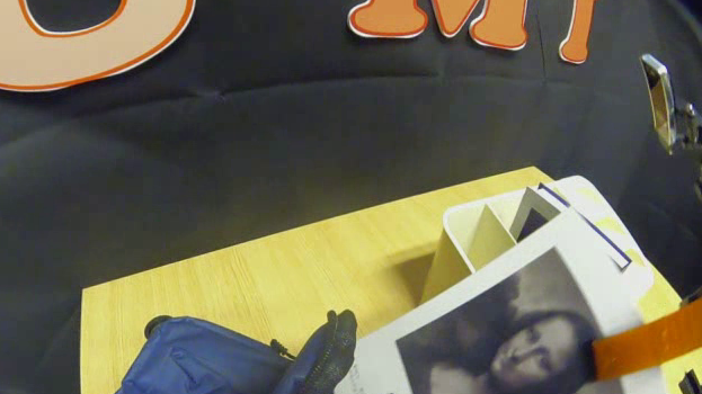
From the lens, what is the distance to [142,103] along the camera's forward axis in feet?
1.184

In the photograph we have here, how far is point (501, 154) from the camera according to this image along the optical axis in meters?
0.741

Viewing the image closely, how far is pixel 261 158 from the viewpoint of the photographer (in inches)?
19.55

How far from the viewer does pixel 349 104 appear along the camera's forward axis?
1.621 feet

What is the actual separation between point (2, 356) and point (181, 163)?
19.70 inches

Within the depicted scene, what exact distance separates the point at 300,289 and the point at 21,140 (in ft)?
1.546

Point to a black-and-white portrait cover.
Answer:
(499, 370)

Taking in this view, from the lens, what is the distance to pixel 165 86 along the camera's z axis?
360 millimetres

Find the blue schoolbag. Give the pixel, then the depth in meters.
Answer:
[172,393], 0.287 meters

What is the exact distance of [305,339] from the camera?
46.5 cm

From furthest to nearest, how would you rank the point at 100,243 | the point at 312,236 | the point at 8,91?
the point at 312,236, the point at 100,243, the point at 8,91

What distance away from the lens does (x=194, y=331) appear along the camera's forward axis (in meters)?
0.351

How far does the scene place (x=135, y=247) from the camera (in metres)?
0.492

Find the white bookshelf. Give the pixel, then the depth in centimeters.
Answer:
(488,230), 45.3 centimeters

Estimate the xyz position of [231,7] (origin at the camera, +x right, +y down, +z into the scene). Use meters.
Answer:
(-0.104, -0.236, 0.321)

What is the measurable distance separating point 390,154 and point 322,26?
0.279 metres

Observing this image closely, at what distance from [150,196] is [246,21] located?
0.300 meters

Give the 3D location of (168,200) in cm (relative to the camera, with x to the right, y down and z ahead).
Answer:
(-25.8, -0.1, 46.9)

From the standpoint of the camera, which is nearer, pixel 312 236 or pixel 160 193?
pixel 160 193

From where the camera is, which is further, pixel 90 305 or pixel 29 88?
pixel 90 305
